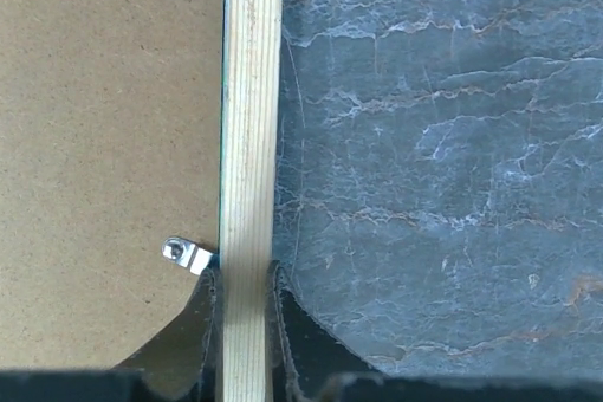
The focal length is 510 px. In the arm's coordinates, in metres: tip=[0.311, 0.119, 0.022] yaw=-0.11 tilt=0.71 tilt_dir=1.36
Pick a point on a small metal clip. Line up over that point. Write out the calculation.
Small metal clip: pixel (180, 248)
Spot straight below the gripper: (243, 263)
Gap right in the picture ≈ -0.021 m
Gap up in the picture ≈ 0.006 m
Picture right, in the arm's axes = (cos(yaw), sin(yaw)) = (cos(-0.11), sin(-0.11)) = (0.994, -0.110)
Picture up, in the arm's axes = (-sin(yaw), cos(yaw)) = (0.110, 0.994)
Move = gap right × picture right + gap up × picture up = -0.021 × (0.994, -0.110) + 0.006 × (0.110, 0.994) = (-0.020, 0.008) m
Goal = tip + move = (0.311, 0.119) + (-0.020, 0.008) = (0.291, 0.127) m
Length of the move = √((-0.020)² + 0.008²) = 0.022 m
Lined up before moving (within 0.02 m)? 0.022 ≥ 0.02, so no
